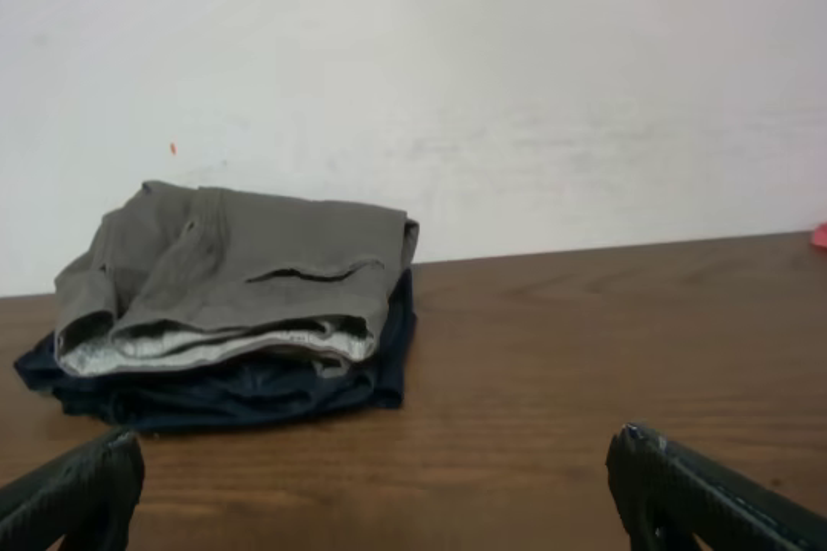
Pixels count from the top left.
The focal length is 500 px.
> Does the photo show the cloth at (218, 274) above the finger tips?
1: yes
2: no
1: yes
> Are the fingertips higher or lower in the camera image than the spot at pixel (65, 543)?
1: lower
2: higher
2: higher
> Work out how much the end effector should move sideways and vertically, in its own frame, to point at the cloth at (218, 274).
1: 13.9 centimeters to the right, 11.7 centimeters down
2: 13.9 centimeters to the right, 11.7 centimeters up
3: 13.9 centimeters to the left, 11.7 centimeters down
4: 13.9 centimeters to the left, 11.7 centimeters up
3: 13.9 centimeters to the left, 11.7 centimeters down
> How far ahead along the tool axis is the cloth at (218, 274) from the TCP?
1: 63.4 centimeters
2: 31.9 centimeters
2: 31.9 centimeters
